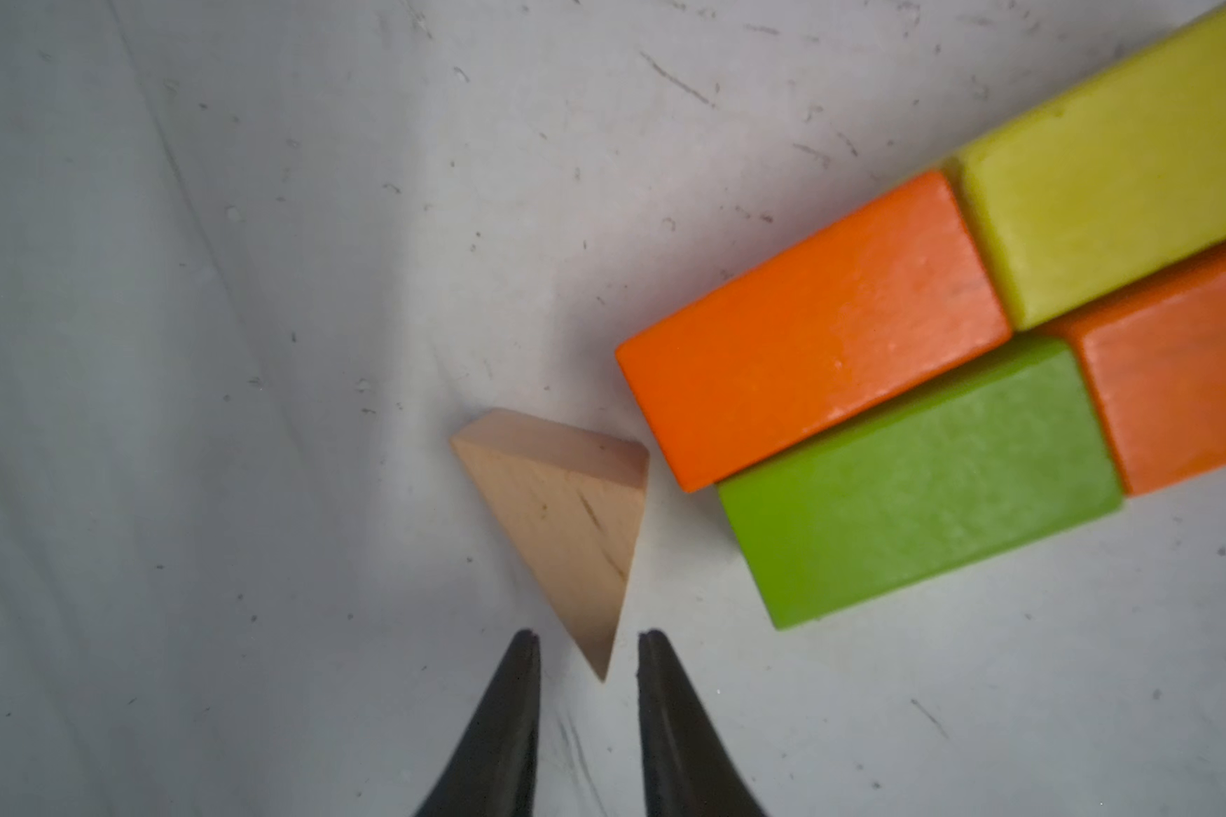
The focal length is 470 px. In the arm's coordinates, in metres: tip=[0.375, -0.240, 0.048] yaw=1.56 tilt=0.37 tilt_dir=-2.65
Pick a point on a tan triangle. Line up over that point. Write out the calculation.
Tan triangle: at (560, 479)
Going straight down, the gripper lands at: (595, 652)
Offset right in the picture ≈ -0.006 m
Offset up in the picture ≈ 0.035 m
Picture right, in the arm's axes = (cos(yaw), sin(yaw)) = (cos(1.56), sin(1.56)) = (0.011, 1.000)
Picture up, in the arm's axes = (-sin(yaw), cos(yaw)) = (-1.000, 0.011)
Move = offset right · picture right + offset up · picture up = -0.006 · (0.011, 1.000) + 0.035 · (-1.000, 0.011) = (-0.035, -0.006) m
New position = tip + move = (0.375, -0.240) + (-0.035, -0.006) = (0.340, -0.246) m
Length of the move = √((-0.035)² + (-0.006)²) = 0.036 m
Lined up already (within 0.02 m)? 0.036 ≥ 0.02, so no
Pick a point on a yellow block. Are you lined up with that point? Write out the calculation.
Yellow block: at (1131, 173)
Going straight down, the gripper lands at: (595, 652)
Offset right in the picture ≈ 0.082 m
Offset up in the picture ≈ 0.084 m
Picture right, in the arm's axes = (cos(yaw), sin(yaw)) = (cos(1.56), sin(1.56)) = (0.011, 1.000)
Picture up, in the arm's axes = (-sin(yaw), cos(yaw)) = (-1.000, 0.011)
Move = offset right · picture right + offset up · picture up = 0.082 · (0.011, 1.000) + 0.084 · (-1.000, 0.011) = (-0.083, 0.083) m
New position = tip + move = (0.375, -0.240) + (-0.083, 0.083) = (0.292, -0.157) m
Length of the move = √((-0.083)² + 0.083²) = 0.117 m
Lined up (within 0.02 m)? 0.117 ≥ 0.02, so no
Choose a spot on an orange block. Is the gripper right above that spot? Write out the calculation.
Orange block: at (869, 307)
Going straight down, the gripper lands at: (595, 652)
Offset right in the picture ≈ 0.047 m
Offset up in the picture ≈ 0.066 m
Picture right, in the arm's axes = (cos(yaw), sin(yaw)) = (cos(1.56), sin(1.56)) = (0.011, 1.000)
Picture up, in the arm's axes = (-sin(yaw), cos(yaw)) = (-1.000, 0.011)
Move = offset right · picture right + offset up · picture up = 0.047 · (0.011, 1.000) + 0.066 · (-1.000, 0.011) = (-0.065, 0.048) m
New position = tip + move = (0.375, -0.240) + (-0.065, 0.048) = (0.310, -0.192) m
Length of the move = √((-0.065)² + 0.048²) = 0.081 m
Lined up (within 0.02 m)? 0.081 ≥ 0.02, so no
